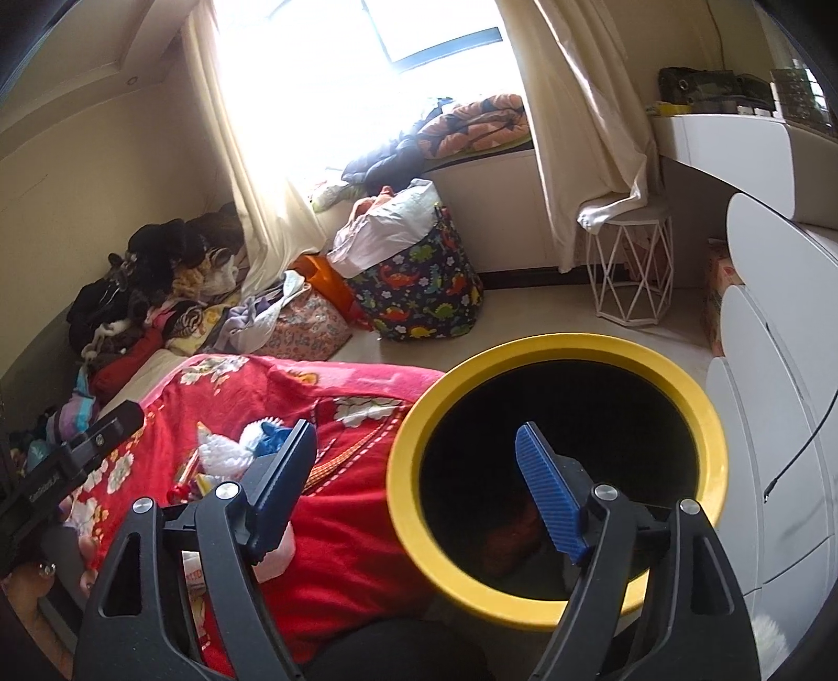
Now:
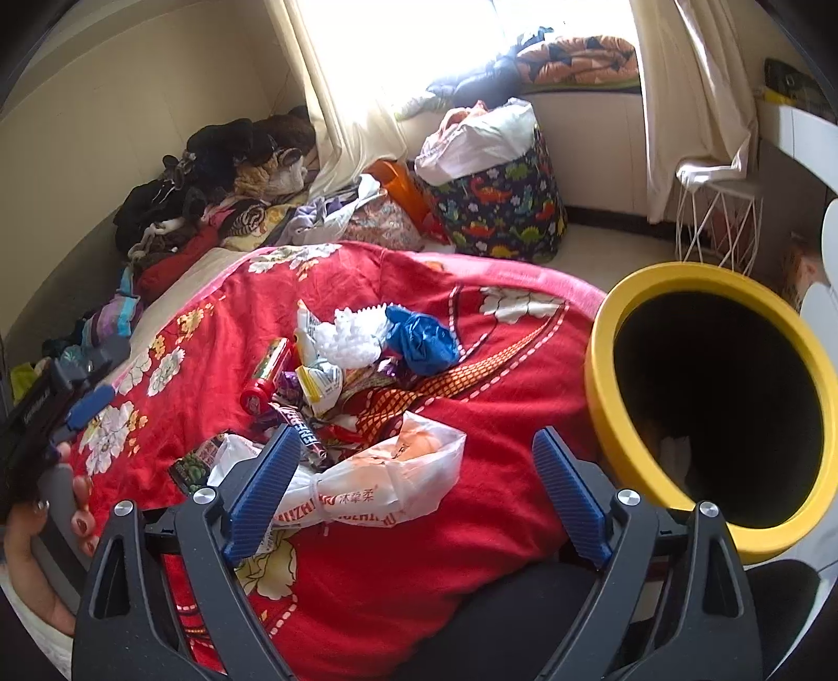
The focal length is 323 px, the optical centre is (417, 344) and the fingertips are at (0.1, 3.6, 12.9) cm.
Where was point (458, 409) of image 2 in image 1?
[301, 502]
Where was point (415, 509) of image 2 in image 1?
[261, 572]
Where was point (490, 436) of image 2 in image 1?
[325, 522]
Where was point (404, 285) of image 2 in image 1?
[282, 400]
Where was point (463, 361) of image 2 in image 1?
[316, 463]
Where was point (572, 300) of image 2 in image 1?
[412, 398]
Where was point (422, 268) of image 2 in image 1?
[294, 384]
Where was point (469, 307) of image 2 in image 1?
[325, 416]
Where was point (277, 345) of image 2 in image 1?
[192, 455]
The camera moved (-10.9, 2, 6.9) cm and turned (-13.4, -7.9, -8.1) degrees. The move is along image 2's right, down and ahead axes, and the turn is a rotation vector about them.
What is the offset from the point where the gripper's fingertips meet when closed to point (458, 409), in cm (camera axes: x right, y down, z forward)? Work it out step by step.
In image 1: (301, 502)
Lens distortion: too large to triangulate
Depth by eye ≈ 21.7 cm
Right of the camera = (x − centre x) × depth ÷ focal length = (458 − 417) × 21.7 ÷ 323 = 2.8 cm
Down from the camera = (y − centre y) × depth ÷ focal length = (409 − 344) × 21.7 ÷ 323 = 4.4 cm
From the fingertips = (right, down, depth) − fingertips = (2.8, 4.4, 21.7) − (0.1, 3.6, 12.9) = (2.7, 0.8, 8.8) cm
Between the fingers? no
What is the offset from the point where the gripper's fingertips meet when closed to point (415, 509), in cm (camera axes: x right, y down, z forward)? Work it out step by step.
In image 1: (261, 572)
Lens distortion: too large to triangulate
Depth by eye ≈ 15.7 cm
Right of the camera ≈ -0.1 cm
Down from the camera ≈ 8.9 cm
From the fingertips = (right, down, depth) − fingertips = (-0.1, 8.9, 15.7) − (0.1, 3.6, 12.9) = (-0.2, 5.3, 2.8) cm
Between the fingers? no
